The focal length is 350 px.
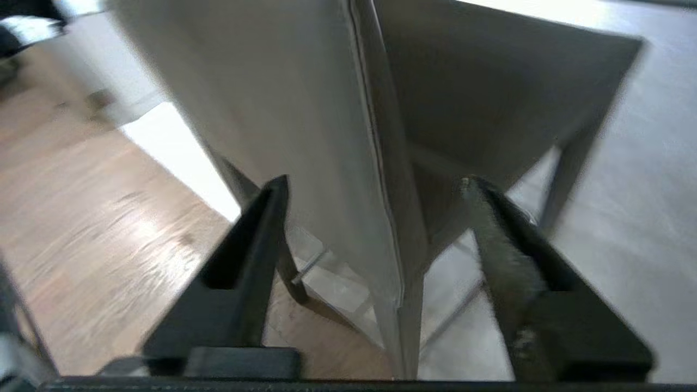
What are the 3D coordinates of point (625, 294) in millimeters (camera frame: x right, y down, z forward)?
(588, 210, 743)

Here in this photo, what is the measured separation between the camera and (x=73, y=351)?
2.944 feet

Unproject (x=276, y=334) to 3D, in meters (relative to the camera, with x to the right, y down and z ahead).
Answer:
(-0.174, 0.325, 0.830)

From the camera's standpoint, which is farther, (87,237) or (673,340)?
(87,237)

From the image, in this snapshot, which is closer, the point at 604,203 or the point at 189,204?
the point at 604,203

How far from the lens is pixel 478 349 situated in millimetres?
726

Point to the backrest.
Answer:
(305,109)

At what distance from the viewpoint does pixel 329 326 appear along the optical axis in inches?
31.92

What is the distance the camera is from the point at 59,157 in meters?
1.512

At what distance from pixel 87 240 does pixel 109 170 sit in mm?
332

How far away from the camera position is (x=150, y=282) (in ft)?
3.206

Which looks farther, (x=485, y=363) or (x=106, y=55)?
(x=106, y=55)

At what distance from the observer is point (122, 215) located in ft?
3.852

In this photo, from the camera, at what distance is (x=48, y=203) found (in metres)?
1.326

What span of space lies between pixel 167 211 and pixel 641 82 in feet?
5.245

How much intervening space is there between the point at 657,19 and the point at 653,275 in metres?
1.133

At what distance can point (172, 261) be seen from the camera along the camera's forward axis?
1.010m

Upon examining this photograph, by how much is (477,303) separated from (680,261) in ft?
1.485
